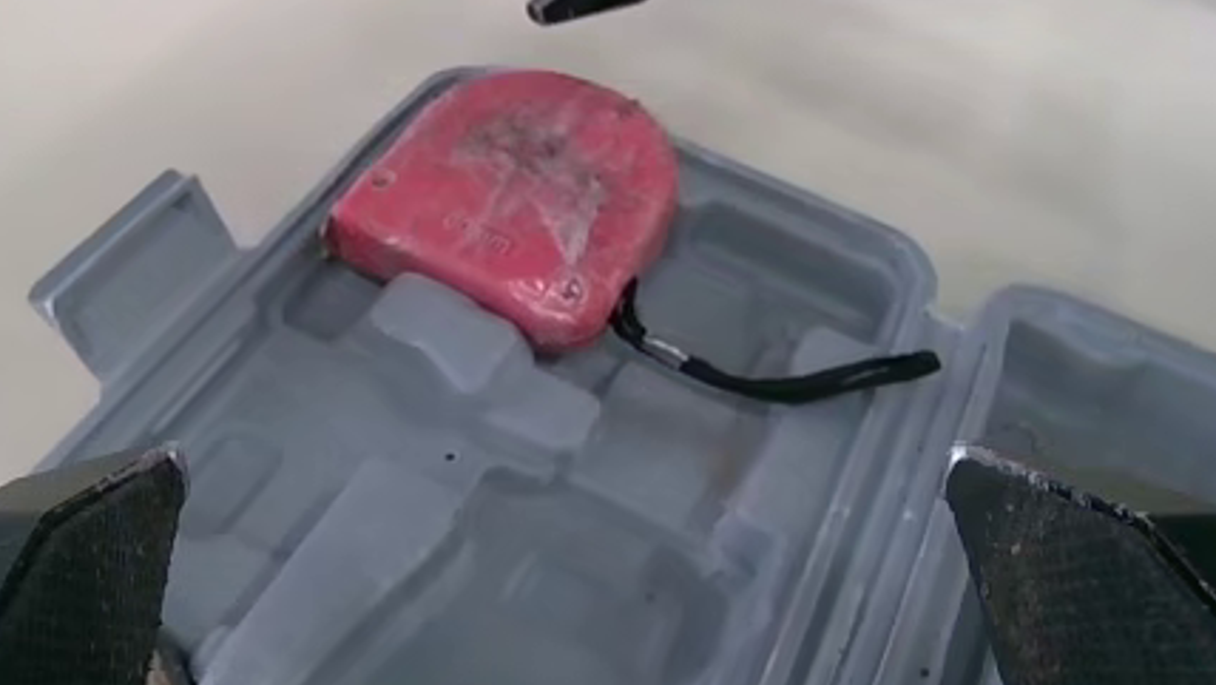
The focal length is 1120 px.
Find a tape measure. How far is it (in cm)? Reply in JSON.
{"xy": [509, 214], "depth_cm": 22.4}
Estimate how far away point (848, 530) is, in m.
0.186
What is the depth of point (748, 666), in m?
0.174
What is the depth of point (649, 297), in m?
0.236
